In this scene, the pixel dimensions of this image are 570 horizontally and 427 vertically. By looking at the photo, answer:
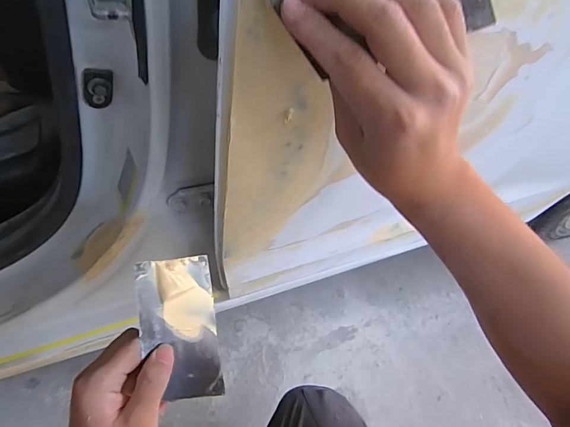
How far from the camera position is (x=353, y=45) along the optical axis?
0.199 meters

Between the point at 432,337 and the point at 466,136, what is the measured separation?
25.35 inches

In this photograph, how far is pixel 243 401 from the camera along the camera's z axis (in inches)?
31.85

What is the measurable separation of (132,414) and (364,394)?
0.696m

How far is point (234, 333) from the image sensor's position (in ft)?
2.933

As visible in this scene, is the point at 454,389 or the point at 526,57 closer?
the point at 526,57

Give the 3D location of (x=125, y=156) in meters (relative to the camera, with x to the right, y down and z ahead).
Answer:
(-0.181, -0.065, 0.437)

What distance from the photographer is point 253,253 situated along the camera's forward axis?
51.2 cm

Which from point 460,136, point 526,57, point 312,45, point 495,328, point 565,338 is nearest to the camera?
point 312,45

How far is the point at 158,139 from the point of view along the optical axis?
0.356 meters

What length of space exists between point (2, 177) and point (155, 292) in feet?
1.307

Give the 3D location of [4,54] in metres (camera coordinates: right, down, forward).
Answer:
(-0.328, -0.186, 0.450)

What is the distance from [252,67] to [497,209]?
191 millimetres

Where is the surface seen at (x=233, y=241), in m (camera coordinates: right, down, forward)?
(-0.060, 0.033, 0.449)

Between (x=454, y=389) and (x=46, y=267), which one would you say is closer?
(x=46, y=267)

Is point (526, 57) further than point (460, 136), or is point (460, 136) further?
point (460, 136)

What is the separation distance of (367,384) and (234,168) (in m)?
0.723

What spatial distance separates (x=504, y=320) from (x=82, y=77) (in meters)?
0.418

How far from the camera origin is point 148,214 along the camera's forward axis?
0.450 meters

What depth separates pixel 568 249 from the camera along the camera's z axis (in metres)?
1.203

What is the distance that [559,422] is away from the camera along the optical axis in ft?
0.949

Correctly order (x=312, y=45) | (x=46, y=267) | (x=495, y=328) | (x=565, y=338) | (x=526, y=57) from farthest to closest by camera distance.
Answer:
(x=46, y=267)
(x=526, y=57)
(x=495, y=328)
(x=565, y=338)
(x=312, y=45)

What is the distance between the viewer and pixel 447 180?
24.8 cm
